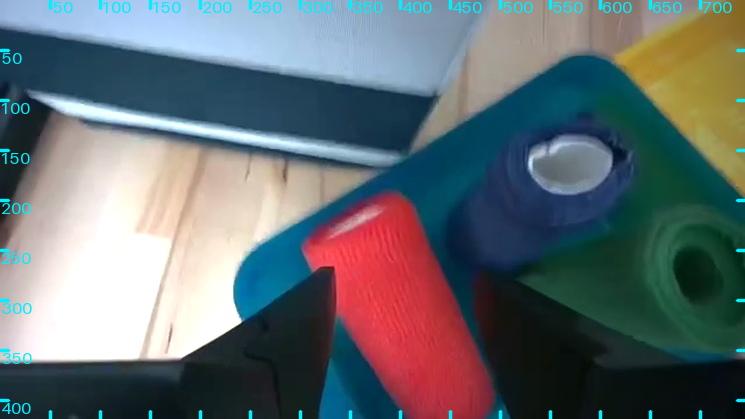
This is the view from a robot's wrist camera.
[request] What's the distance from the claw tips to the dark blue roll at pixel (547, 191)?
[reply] about 4.6 cm
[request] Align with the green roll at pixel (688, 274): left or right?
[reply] right
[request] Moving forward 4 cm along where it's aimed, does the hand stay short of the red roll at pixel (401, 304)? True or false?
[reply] false
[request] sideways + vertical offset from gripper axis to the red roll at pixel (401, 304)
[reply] left: 0.1 cm; down: 2.1 cm
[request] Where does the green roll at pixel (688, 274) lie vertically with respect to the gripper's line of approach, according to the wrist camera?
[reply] up: 0.3 cm
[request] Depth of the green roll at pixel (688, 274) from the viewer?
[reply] about 10.5 cm
